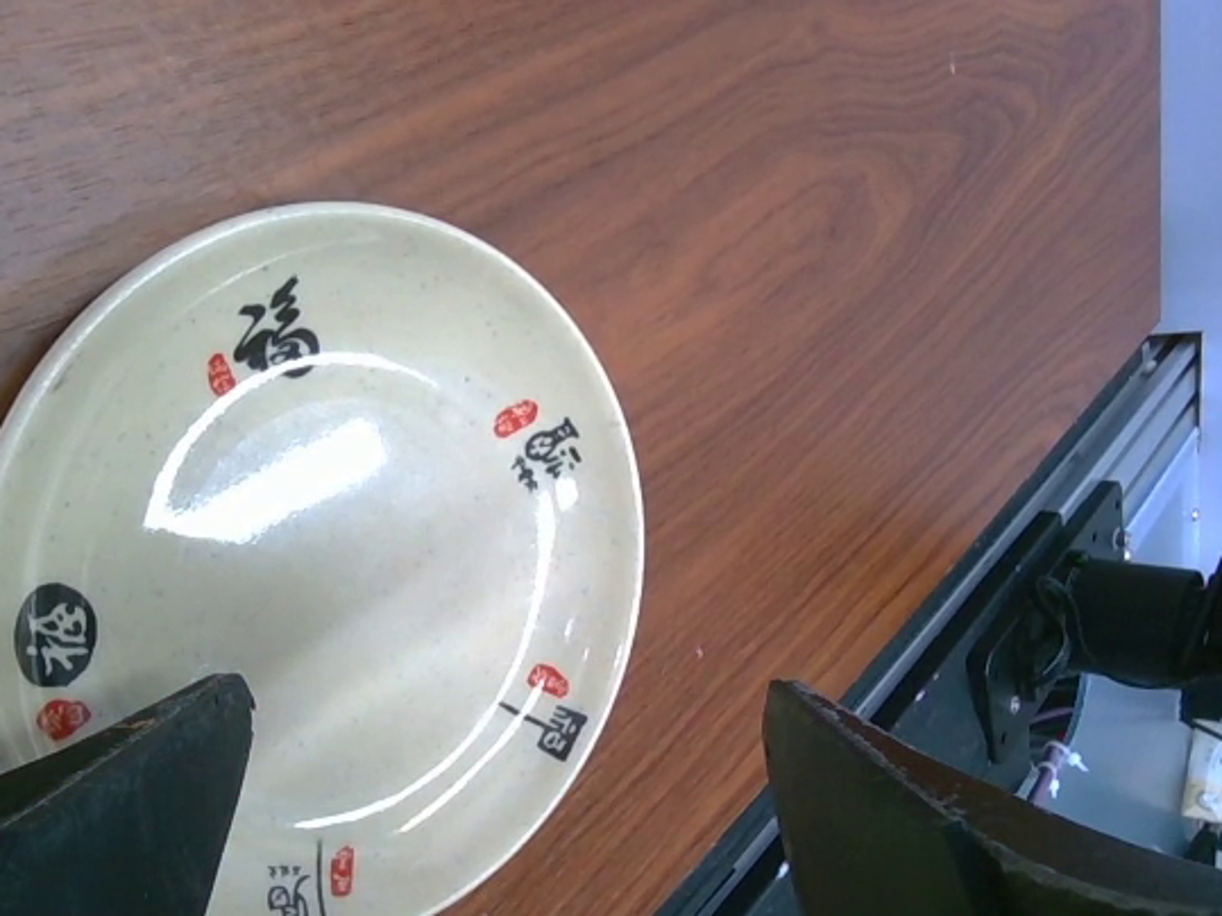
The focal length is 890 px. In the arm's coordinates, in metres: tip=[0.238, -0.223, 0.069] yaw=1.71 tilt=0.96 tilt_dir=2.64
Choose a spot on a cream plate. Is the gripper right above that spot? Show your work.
Cream plate: pixel (314, 522)
Spot straight below the gripper: (339, 639)
Offset right in the image: about -0.005 m
Offset up in the image: about 0.026 m
Image right, in the arm's axes = (cos(yaw), sin(yaw)) = (cos(1.71), sin(1.71)) = (-0.139, 0.990)
Image up, in the arm's axes = (-sin(yaw), cos(yaw)) = (-0.990, -0.139)
Move = offset right * image right + offset up * image up = -0.005 * (-0.139, 0.990) + 0.026 * (-0.990, -0.139) = (-0.025, -0.009) m
Goal = tip + move = (0.238, -0.223) + (-0.025, -0.009) = (0.213, -0.232) m
Distance to move = sqrt((-0.025)^2 + (-0.009)^2) = 0.027 m
Lined up (within 0.02 m)? 0.027 >= 0.02, so no
